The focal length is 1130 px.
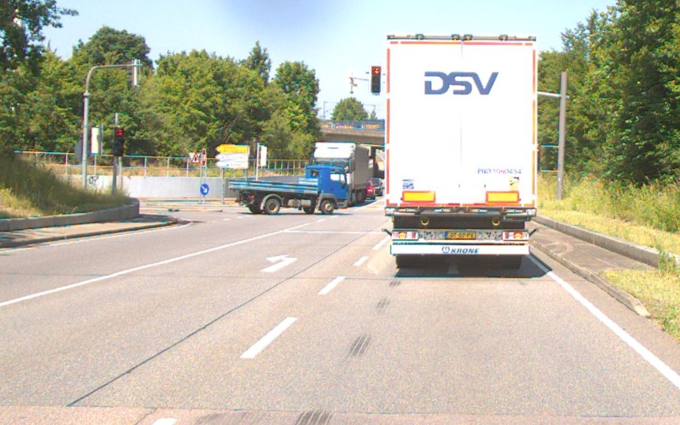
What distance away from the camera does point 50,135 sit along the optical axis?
77325 mm

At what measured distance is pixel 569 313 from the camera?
13.5 metres

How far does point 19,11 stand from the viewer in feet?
117

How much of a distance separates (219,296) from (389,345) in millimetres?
5263

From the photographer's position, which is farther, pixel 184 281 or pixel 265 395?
pixel 184 281

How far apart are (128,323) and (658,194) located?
72.9 feet

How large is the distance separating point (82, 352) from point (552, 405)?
4638 millimetres

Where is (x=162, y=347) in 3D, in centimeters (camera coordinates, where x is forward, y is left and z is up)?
(1079, 162, -119)

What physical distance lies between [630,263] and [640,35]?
15575 mm

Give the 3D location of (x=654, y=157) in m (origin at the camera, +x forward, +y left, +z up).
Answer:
(36.63, -10.42, 1.74)

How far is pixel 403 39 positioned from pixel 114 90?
64.9m

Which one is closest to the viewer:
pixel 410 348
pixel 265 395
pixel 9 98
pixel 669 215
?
pixel 265 395

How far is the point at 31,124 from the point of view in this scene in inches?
3044

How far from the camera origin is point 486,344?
1094 centimetres

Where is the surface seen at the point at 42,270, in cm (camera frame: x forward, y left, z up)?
(2002, 502, -94)

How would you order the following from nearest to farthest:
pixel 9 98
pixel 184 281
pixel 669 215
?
pixel 184 281
pixel 669 215
pixel 9 98

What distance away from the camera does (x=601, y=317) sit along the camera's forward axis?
1307 cm

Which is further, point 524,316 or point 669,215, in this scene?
point 669,215

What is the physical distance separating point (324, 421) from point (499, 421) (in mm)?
1117

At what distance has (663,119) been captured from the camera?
116ft

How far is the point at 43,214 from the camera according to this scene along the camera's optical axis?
117 feet

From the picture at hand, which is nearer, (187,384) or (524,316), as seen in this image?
(187,384)

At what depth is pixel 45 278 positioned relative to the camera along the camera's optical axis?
61.0 ft
